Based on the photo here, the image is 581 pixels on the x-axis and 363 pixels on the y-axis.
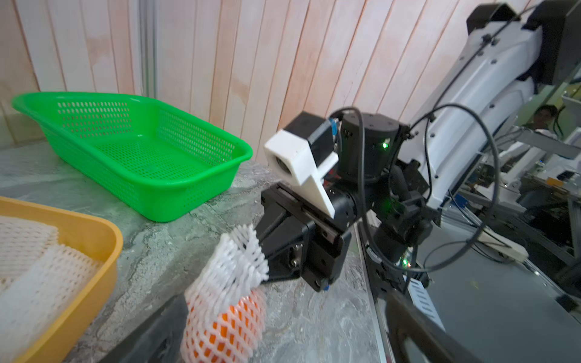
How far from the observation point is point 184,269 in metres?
0.286

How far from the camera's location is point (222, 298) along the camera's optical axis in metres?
0.143

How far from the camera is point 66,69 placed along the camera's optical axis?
0.454m

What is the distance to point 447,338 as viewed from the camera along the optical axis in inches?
2.53

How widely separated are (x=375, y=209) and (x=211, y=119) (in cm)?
60.9

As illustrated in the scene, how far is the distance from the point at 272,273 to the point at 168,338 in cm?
9.9

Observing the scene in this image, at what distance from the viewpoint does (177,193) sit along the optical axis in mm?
298

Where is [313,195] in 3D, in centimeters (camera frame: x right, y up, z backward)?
(2.4, -0.8, -17.5)

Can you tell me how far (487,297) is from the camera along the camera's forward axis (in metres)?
0.422

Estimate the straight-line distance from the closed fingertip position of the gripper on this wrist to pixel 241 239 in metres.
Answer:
0.076

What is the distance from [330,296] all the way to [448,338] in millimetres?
277

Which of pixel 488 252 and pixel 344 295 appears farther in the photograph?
pixel 488 252

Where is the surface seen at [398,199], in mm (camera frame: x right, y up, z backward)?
(144, -17, -260)

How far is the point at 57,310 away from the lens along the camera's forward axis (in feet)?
0.598

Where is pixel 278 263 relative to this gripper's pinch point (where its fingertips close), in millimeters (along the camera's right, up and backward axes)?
(-6, -14, -85)

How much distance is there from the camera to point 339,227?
0.184 meters

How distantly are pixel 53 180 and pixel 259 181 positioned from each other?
383mm

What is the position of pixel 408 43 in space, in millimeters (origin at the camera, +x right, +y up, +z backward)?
(317, 340, -521)

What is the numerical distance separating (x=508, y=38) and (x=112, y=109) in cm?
69.4

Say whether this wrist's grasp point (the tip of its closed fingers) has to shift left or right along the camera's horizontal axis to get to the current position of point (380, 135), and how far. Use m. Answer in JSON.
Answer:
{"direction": "right", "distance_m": 0.091}

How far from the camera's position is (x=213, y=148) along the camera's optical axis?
496 mm

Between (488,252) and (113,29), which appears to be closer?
(113,29)

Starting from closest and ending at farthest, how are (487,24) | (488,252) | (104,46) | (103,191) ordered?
(487,24)
(103,191)
(104,46)
(488,252)

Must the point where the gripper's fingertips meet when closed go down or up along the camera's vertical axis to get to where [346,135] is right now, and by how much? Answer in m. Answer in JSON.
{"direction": "up", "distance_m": 0.097}

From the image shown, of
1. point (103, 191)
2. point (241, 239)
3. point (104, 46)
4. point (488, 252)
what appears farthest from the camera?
point (488, 252)

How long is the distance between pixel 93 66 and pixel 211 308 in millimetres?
661

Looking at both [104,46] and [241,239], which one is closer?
[241,239]
